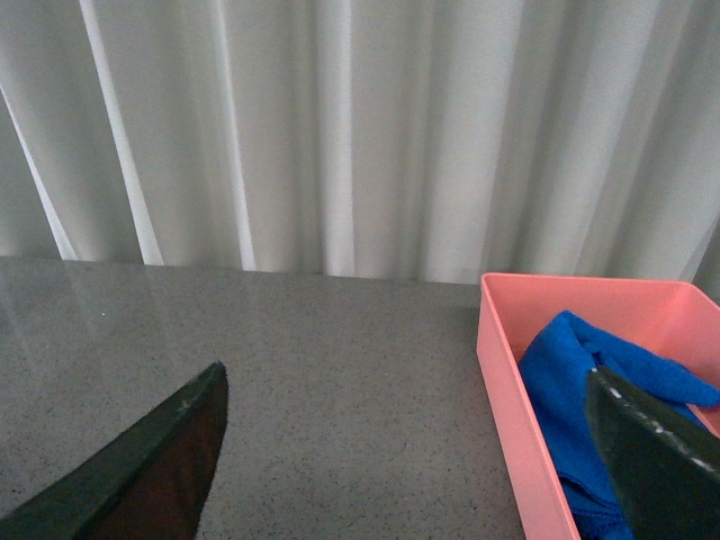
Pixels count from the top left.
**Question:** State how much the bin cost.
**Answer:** Can't tell from the photo.

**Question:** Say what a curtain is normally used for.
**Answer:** A curtain is normally used to block light or give privacy.

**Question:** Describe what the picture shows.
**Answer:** A pink bin holding a blue cloth sits on a speckled grey surface in front of a pale curtain, with two dark gripper fingers at the lower edges.

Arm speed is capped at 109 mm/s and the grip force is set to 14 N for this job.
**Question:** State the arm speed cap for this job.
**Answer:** The arm speed is capped at 109 mm/s.

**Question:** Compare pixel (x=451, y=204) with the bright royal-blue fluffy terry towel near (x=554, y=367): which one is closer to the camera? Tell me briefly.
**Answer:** the bright royal-blue fluffy terry towel near (x=554, y=367)

